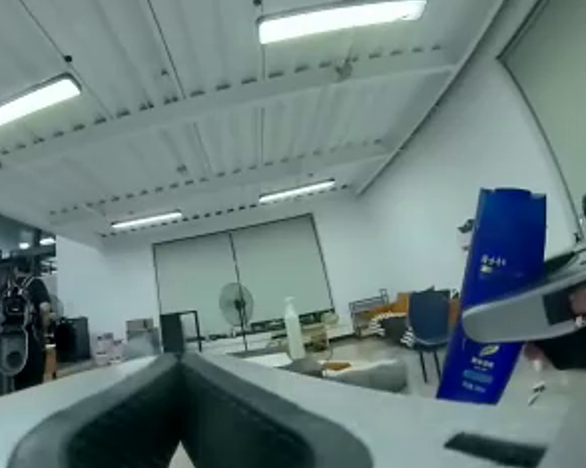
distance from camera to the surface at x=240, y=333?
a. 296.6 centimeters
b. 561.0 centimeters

b. 561.0 centimeters

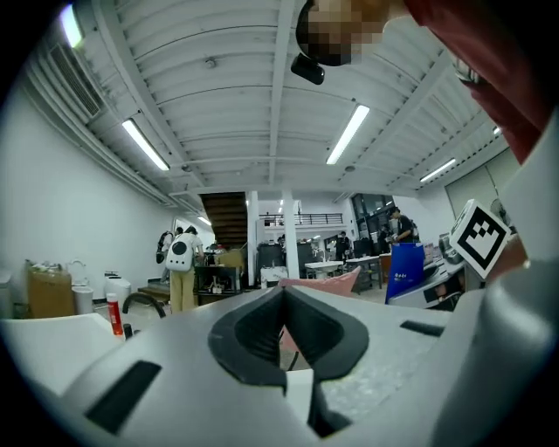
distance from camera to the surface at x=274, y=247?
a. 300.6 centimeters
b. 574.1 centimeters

a. 300.6 centimeters

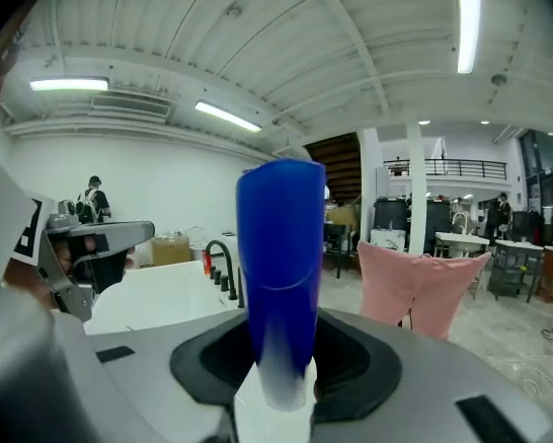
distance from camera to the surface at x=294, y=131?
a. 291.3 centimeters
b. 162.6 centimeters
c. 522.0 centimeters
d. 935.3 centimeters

a. 291.3 centimeters

